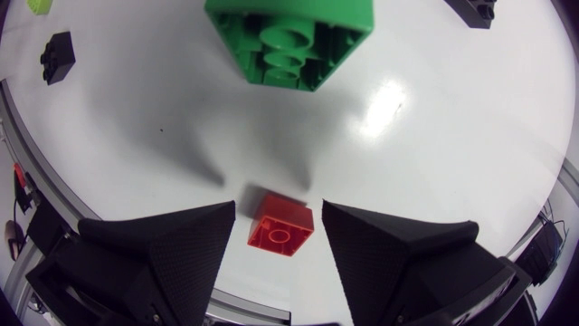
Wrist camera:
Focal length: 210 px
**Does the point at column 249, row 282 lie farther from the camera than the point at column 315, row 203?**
Yes.

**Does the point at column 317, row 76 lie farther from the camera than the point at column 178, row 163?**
No.

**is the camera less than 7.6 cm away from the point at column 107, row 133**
No.

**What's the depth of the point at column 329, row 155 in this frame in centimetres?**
11.6

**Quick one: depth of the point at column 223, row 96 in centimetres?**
10.1

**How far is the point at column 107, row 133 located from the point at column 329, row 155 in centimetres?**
15.9

